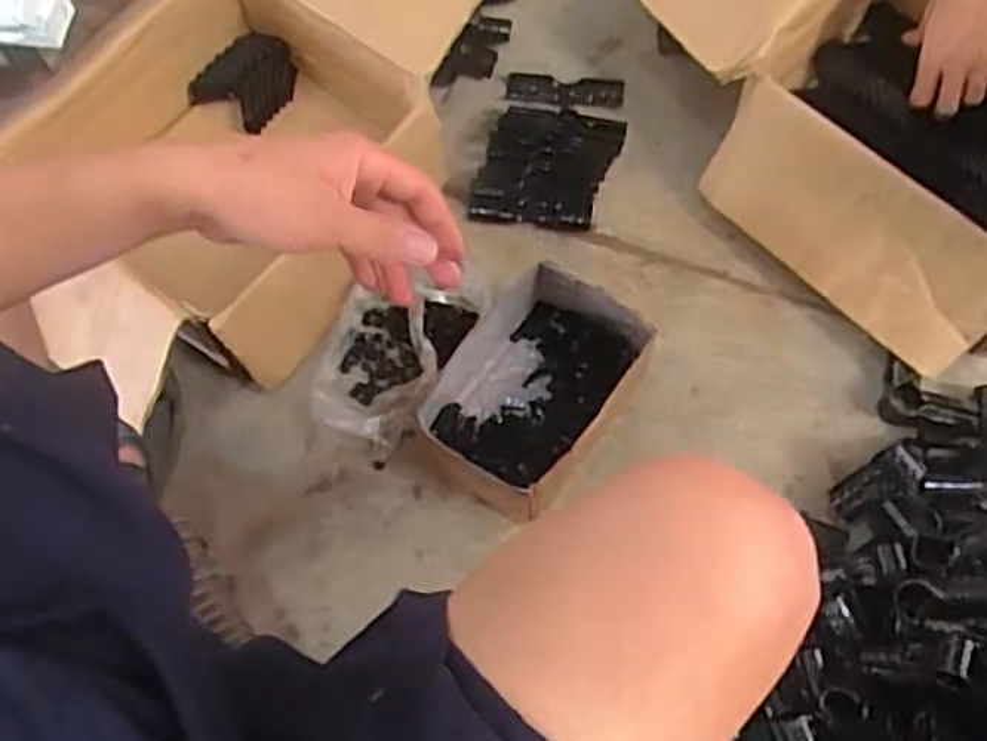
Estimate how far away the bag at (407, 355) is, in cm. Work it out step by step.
Endpoints: (465, 272), (351, 454)
Actual size ~ 20.8 cm
Size in pixels = sqrt((465 - 351)**2 + (454 - 272)**2) = 215 px
Focal length ~ 900 px
Depth = focal length * actual size / size in pixels = 900 * 20.8 / 215 = 87.1 cm
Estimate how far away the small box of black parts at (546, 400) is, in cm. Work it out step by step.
Endpoints: (602, 288), (460, 487)
Actual size ~ 22.6 cm
Size in pixels = sqrt((602 - 460)**2 + (487 - 288)**2) = 244 px
Depth = focal length * actual size / size in pixels = 900 * 22.6 / 244 = 83.4 cm
